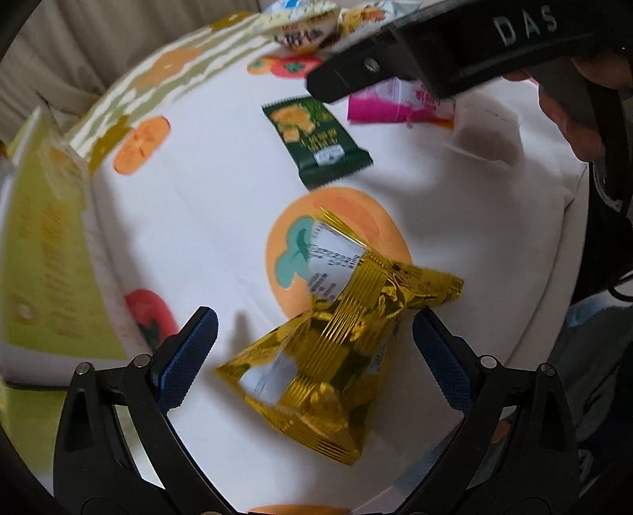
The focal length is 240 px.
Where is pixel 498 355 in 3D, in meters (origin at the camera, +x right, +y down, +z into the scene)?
(0.118, 0.072, 0.112)

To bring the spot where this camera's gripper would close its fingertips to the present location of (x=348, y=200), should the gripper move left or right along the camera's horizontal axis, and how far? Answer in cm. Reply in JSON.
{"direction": "right", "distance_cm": 2.2}

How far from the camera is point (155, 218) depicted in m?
0.166

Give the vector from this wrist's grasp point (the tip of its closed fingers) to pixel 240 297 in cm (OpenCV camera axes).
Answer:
(-4.5, -0.2, 1.1)

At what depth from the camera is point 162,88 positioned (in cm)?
53.9

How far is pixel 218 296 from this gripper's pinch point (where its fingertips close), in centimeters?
6.2

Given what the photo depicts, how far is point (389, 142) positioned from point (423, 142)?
31 millimetres

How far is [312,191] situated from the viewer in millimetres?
163

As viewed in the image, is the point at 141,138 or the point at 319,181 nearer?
the point at 319,181

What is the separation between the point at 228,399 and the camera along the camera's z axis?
120 millimetres

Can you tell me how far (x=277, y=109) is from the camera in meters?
0.186

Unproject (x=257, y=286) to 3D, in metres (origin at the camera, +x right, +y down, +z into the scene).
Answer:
(-0.035, 0.026, 0.144)

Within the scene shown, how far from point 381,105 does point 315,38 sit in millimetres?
113

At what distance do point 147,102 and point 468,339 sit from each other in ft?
2.881

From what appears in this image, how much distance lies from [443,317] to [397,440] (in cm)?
8.0

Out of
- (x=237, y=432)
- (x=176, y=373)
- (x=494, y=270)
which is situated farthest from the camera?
(x=494, y=270)

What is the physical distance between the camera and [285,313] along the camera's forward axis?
0.451 feet

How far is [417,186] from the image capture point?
16.0 centimetres

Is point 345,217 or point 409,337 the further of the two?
point 345,217

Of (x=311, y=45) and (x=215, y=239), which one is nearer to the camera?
(x=215, y=239)

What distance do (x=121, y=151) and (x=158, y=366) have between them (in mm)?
264

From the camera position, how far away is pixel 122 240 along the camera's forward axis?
161 millimetres

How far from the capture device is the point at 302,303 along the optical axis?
139 millimetres

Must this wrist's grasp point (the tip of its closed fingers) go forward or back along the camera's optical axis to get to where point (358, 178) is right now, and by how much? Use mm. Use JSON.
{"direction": "forward", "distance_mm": 34}

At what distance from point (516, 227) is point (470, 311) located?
82 mm

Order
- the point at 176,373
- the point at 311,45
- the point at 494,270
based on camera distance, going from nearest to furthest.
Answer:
the point at 176,373 < the point at 494,270 < the point at 311,45

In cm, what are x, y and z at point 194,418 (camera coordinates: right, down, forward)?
(-8.0, 11.5, 11.4)
